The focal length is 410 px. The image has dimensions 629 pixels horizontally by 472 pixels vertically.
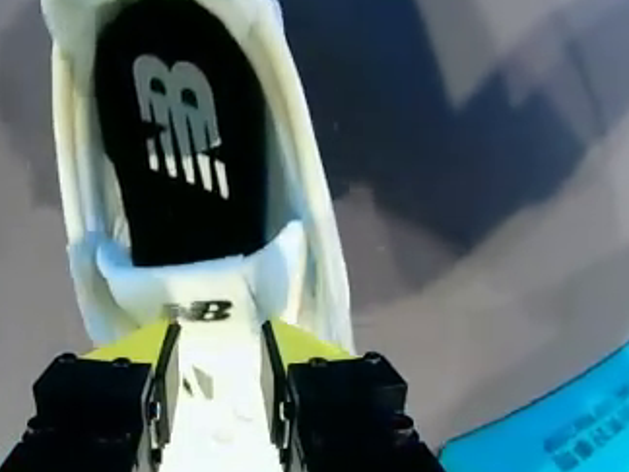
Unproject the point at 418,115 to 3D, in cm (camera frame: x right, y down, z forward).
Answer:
(5.7, -6.1, 20.8)

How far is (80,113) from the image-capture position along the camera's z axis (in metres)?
0.10

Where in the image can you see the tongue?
(216, 436)

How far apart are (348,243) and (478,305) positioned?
0.383 ft

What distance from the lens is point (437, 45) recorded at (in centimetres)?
19.7

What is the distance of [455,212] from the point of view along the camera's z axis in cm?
23.5

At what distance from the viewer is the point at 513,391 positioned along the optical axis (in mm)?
326

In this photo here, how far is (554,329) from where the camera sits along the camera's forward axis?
311 mm

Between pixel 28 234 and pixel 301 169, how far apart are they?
160 mm

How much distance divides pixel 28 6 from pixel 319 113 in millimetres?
155

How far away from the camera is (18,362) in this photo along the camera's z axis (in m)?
0.20

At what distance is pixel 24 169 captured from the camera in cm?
16.5

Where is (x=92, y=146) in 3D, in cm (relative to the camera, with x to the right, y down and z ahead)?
(-6.5, -2.5, 10.6)

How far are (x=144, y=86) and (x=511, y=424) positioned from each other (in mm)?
401

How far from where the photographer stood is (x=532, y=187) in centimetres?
24.8

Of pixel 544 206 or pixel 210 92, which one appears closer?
pixel 210 92

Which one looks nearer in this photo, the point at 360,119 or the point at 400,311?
the point at 360,119
